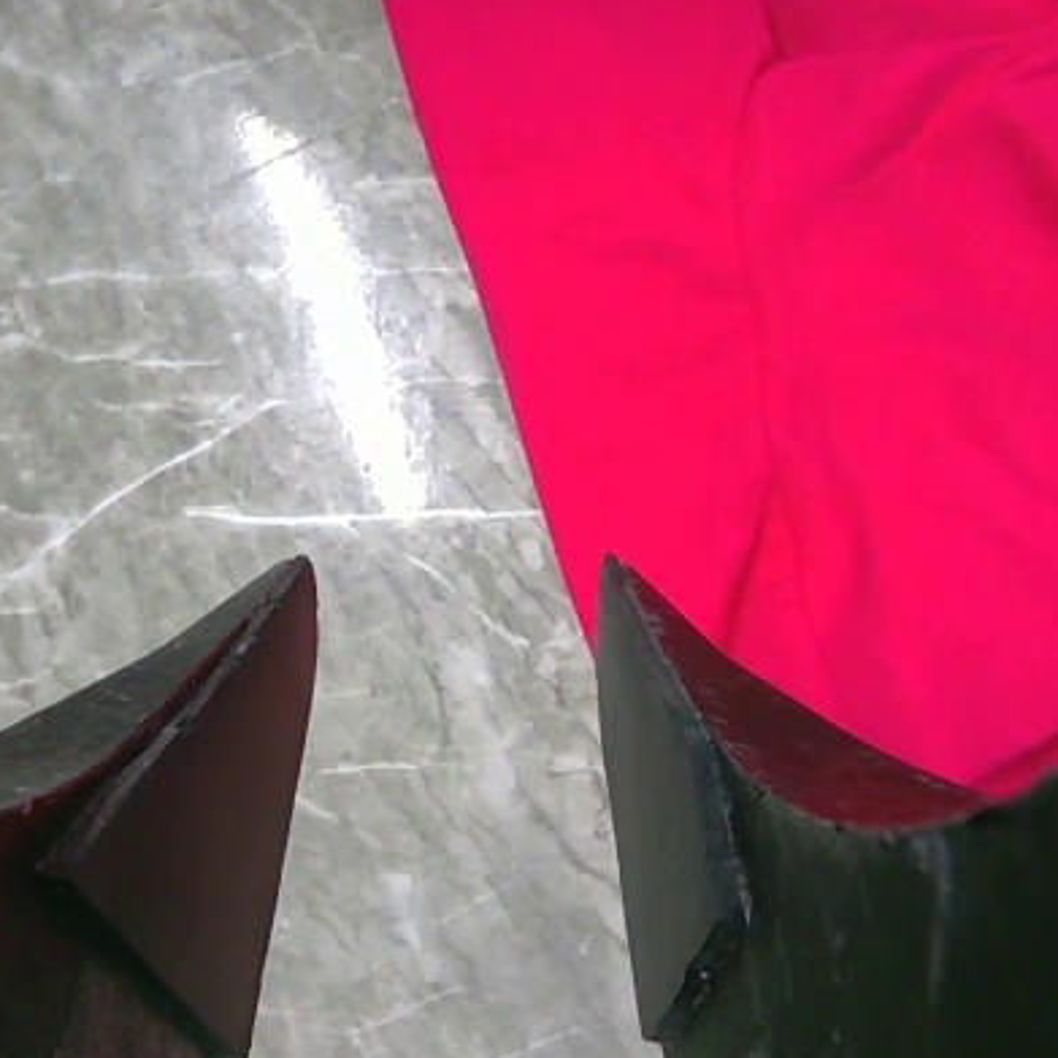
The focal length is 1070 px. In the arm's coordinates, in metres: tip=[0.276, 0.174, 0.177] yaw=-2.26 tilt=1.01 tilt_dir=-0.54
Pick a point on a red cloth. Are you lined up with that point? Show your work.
Red cloth: pixel (880, 152)
Where the gripper would land, going straight down: (610, 585)
Gap right in the image ≈ 0.078 m
Gap up in the image ≈ 0.120 m
Image right, in the arm's axes = (cos(yaw), sin(yaw)) = (cos(-2.26), sin(-2.26)) = (-0.636, -0.772)
Image up, in the arm's axes = (-sin(yaw), cos(yaw)) = (0.772, -0.636)
Move = gap right × image right + gap up × image up = 0.078 × (-0.636, -0.772) + 0.120 × (0.772, -0.636) = (0.043, -0.137) m
Goal = tip + move = (0.276, 0.174) + (0.043, -0.137) = (0.319, 0.037) m
Distance to move = √(0.043² + (-0.137)²) = 0.144 m
Lined up (within 0.02 m)? 0.144 ≥ 0.02, so no
